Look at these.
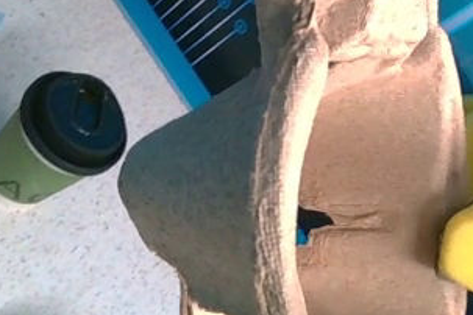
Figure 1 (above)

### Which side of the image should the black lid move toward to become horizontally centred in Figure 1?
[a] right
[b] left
[a] right

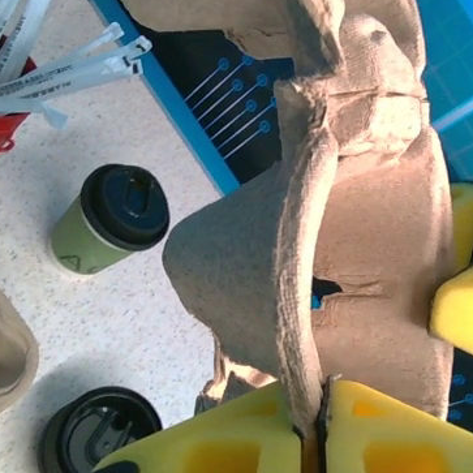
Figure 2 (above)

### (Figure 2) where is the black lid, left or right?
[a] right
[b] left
[b] left

